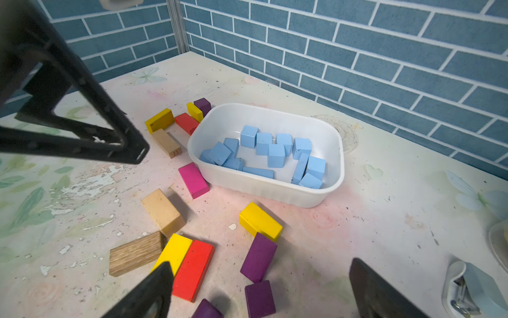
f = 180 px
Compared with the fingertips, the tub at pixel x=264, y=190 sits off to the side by 10 millimeters right.
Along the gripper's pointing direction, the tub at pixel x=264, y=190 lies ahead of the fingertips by 170 millimeters.
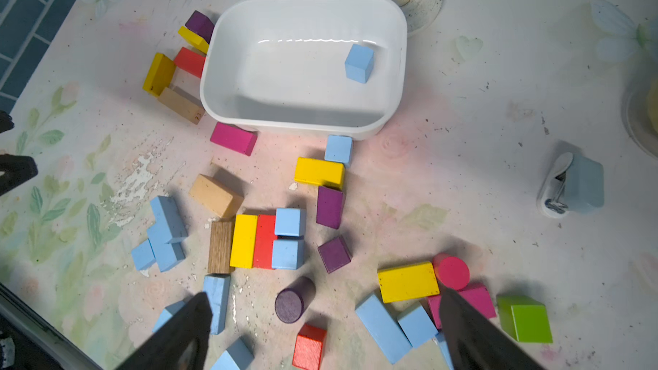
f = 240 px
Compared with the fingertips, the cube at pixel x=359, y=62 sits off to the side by 49 millimeters right.
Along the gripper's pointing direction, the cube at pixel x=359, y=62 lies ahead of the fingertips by 269 millimeters.
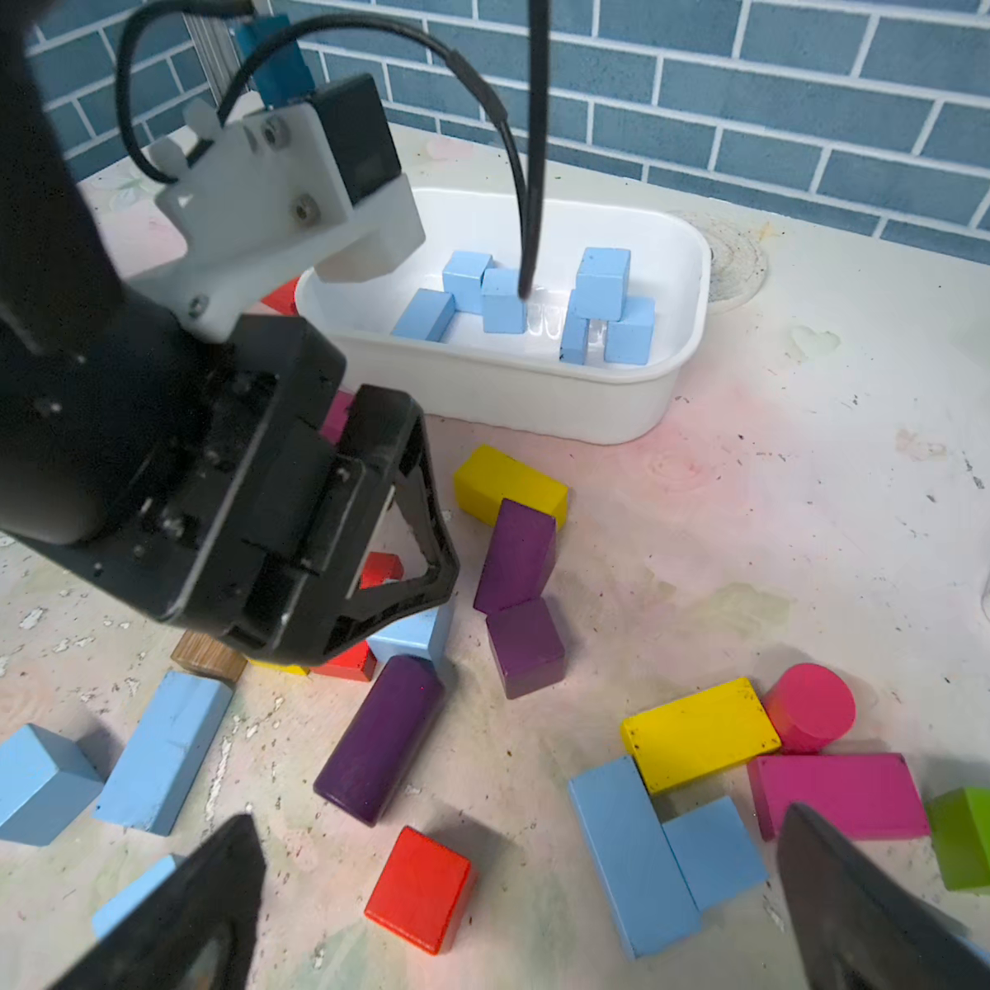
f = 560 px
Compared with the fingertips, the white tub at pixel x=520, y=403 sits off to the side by 5 millimeters right.
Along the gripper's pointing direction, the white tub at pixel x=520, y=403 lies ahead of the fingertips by 263 millimeters.
